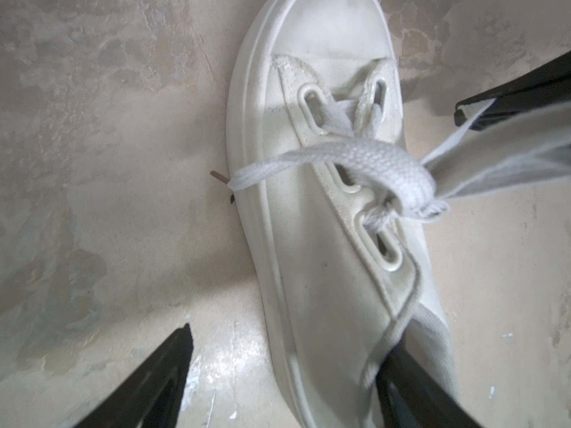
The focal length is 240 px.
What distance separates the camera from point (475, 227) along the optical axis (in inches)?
8.63

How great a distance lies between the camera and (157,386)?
72 millimetres

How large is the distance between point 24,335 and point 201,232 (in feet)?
0.303

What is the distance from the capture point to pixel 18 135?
4.41 inches

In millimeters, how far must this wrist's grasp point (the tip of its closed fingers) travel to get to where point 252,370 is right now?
73

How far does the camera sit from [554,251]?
25.9cm

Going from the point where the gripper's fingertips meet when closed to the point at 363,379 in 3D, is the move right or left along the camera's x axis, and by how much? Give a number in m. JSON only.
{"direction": "right", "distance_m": 0.030}

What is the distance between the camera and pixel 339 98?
119 mm

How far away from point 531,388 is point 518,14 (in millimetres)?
346

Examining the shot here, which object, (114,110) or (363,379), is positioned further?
(114,110)

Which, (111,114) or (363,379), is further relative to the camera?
(111,114)

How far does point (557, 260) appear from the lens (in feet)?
0.855

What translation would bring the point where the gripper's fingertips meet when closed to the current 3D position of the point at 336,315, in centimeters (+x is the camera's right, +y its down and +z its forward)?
(2.2, -1.2, -0.2)

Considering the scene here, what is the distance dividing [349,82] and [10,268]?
0.608 feet

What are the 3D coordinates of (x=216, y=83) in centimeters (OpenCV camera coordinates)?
(-4.2, -7.4, 14.3)

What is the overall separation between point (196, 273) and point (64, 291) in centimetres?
6.2

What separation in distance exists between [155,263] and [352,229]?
10.8 centimetres

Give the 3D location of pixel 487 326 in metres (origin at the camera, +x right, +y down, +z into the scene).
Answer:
(0.183, 0.096, 0.224)

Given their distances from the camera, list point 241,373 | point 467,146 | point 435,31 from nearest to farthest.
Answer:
point 467,146 < point 241,373 < point 435,31

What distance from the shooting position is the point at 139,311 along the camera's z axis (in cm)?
13.0

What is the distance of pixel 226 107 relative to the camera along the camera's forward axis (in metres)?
0.137

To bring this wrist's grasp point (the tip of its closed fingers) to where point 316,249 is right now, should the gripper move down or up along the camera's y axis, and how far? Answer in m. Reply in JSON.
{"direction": "up", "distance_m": 0.035}

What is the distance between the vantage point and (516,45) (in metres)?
0.239

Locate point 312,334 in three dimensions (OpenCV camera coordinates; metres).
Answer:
(0.011, 0.047, 0.102)

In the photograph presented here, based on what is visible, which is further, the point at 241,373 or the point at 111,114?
the point at 241,373

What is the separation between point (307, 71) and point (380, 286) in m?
0.092

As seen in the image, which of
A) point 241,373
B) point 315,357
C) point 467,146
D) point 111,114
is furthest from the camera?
point 241,373
